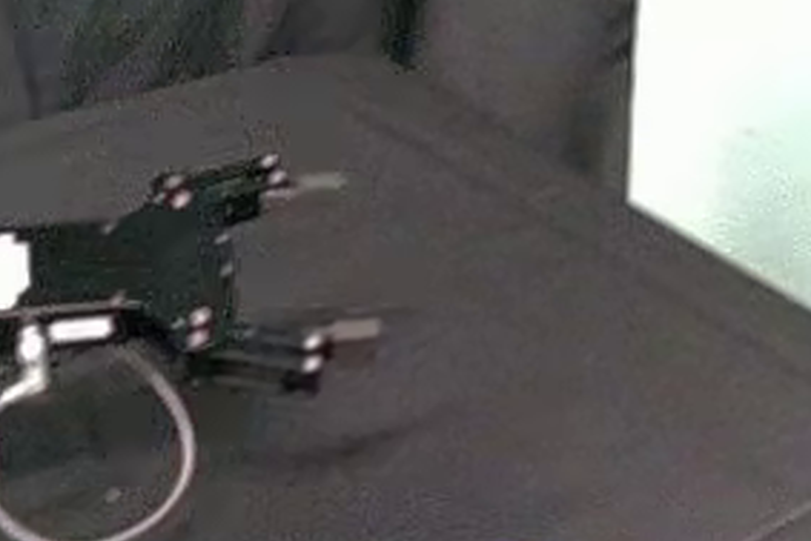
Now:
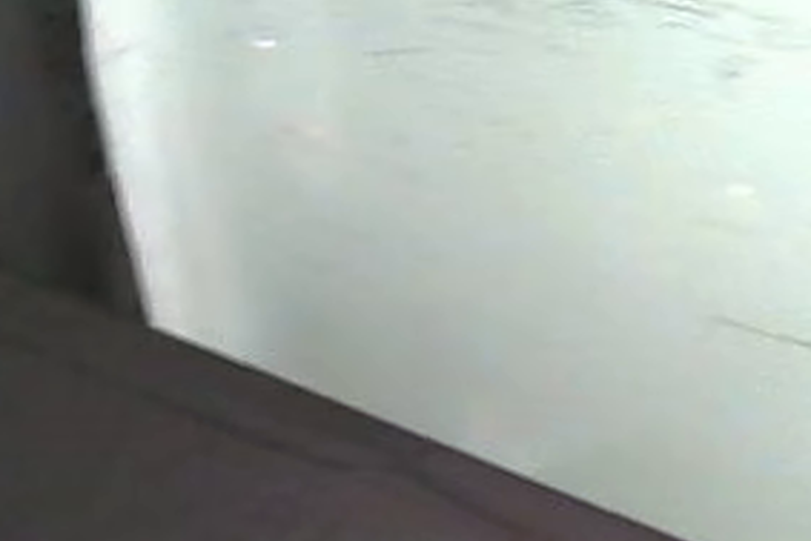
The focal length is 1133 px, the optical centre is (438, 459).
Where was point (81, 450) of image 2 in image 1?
[620, 343]
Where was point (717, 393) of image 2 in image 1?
out of view
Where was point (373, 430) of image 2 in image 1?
out of view
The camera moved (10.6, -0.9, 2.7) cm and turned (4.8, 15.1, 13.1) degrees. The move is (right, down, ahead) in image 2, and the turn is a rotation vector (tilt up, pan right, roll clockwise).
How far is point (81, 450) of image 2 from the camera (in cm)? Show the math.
Match in image 1: (620, 343)
Lens distortion: small
Without the rotation = (620, 343) rotated by (-4.8, -15.1, -13.1) degrees = (302, 435)
Parallax in x = 302 - 81 = 221 px
Pixels from centre = 302 - 438 = -136 px
Depth = (focal length * move right - pixels from centre * move ahead) / parallax = (1133 * 10.6 - (-136) * 2.7) / 221 = (12009.8 - (-367.2)) / 221 = 12377 / 221 = 56.0 cm
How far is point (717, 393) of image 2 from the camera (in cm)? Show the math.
Match in image 1: out of view, so can't triangulate
Estimated depth: about 75.6 cm
